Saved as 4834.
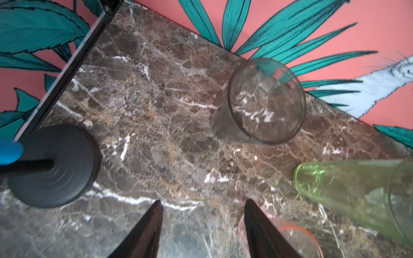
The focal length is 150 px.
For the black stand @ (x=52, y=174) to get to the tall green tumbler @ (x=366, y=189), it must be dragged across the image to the right.
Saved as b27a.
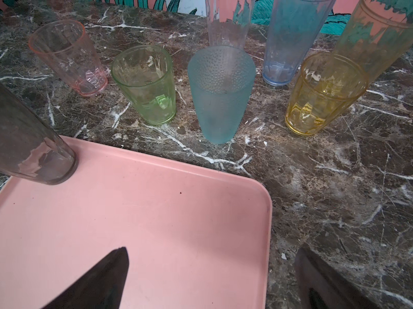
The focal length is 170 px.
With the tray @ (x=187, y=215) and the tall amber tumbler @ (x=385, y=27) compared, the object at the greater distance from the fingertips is the tall amber tumbler.
